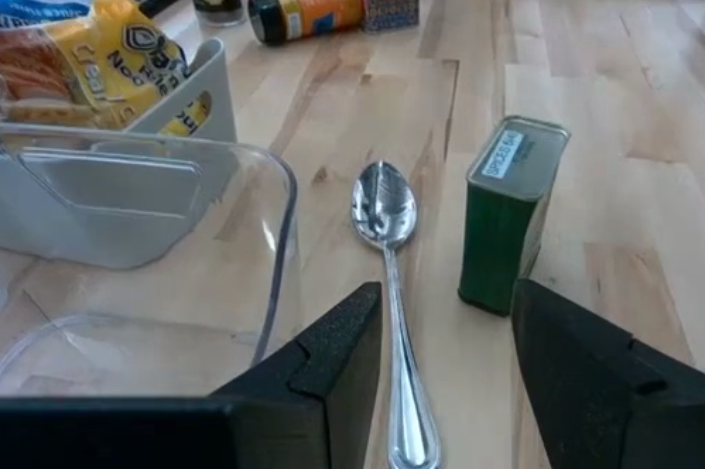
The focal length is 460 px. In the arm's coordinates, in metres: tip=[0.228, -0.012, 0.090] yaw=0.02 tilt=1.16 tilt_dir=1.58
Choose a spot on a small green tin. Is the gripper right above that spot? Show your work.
Small green tin: pixel (510, 177)
Going straight down, the gripper lands at: (430, 459)
Gap right in the picture ≈ 0.034 m
Gap up in the picture ≈ 0.084 m
Picture right, in the arm's axes = (cos(yaw), sin(yaw)) = (cos(0.02), sin(0.02)) = (1.000, 0.020)
Picture up, in the arm's axes = (-sin(yaw), cos(yaw)) = (-0.020, 1.000)
Move = gap right * picture right + gap up * picture up = 0.034 * (1.000, 0.020) + 0.084 * (-0.020, 1.000) = (0.032, 0.085) m
New position = tip + move = (0.228, -0.012) + (0.032, 0.085) = (0.260, 0.073) m
Distance to move = sqrt(0.032^2 + 0.085^2) = 0.091 m
Lined up (within 0.02 m)? 0.091 >= 0.02, so no
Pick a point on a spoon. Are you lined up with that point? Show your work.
Spoon: pixel (384, 212)
Going straight down, the gripper lands at: (430, 459)
Gap right in the picture ≈ -0.021 m
Gap up in the picture ≈ 0.131 m
Picture right, in the arm's axes = (cos(yaw), sin(yaw)) = (cos(0.02), sin(0.02)) = (1.000, 0.020)
Picture up, in the arm's axes = (-sin(yaw), cos(yaw)) = (-0.020, 1.000)
Move = gap right * picture right + gap up * picture up = -0.021 * (1.000, 0.020) + 0.131 * (-0.020, 1.000) = (-0.024, 0.131) m
New position = tip + move = (0.228, -0.012) + (-0.024, 0.131) = (0.204, 0.119) m
Distance to move = sqrt((-0.024)^2 + 0.131^2) = 0.133 m
Lined up (within 0.02 m)? 0.133 >= 0.02, so no
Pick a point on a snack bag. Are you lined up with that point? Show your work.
Snack bag: pixel (74, 72)
Going straight down, the gripper lands at: (430, 459)
Gap right in the picture ≈ -0.170 m
Gap up in the picture ≈ 0.141 m
Picture right, in the arm's axes = (cos(yaw), sin(yaw)) = (cos(0.02), sin(0.02)) = (1.000, 0.020)
Picture up, in the arm's axes = (-sin(yaw), cos(yaw)) = (-0.020, 1.000)
Move = gap right * picture right + gap up * picture up = -0.170 * (1.000, 0.020) + 0.141 * (-0.020, 1.000) = (-0.173, 0.138) m
New position = tip + move = (0.228, -0.012) + (-0.173, 0.138) = (0.055, 0.126) m
Distance to move = sqrt((-0.173)^2 + 0.138^2) = 0.221 m
Lined up (within 0.02 m)? 0.221 >= 0.02, so no
